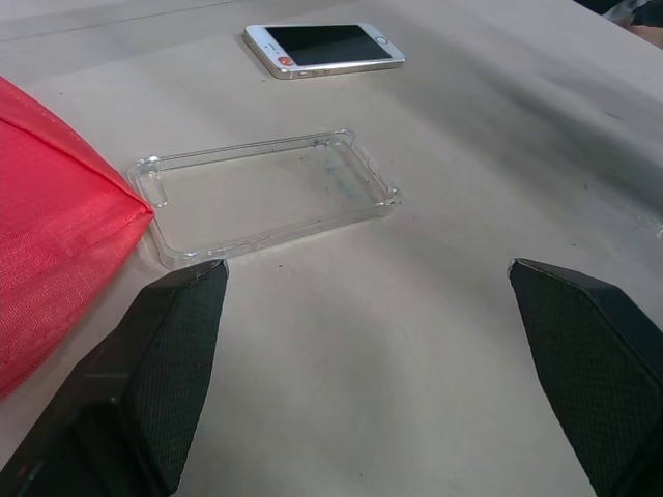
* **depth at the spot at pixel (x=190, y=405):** 7.6 cm
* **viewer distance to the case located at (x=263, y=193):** 20.1 cm
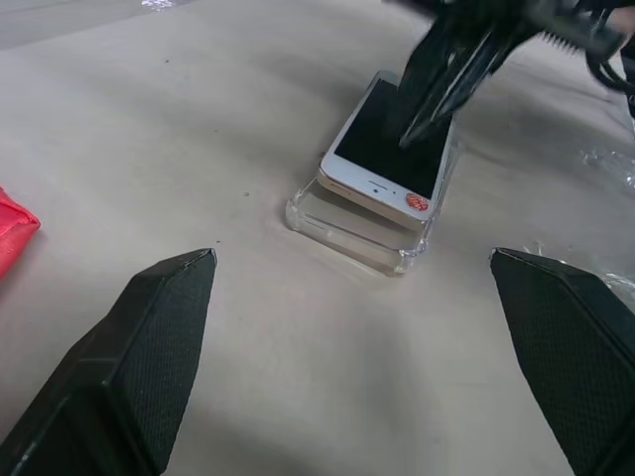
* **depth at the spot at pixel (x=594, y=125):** 30.2 cm
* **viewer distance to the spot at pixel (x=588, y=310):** 6.5 cm
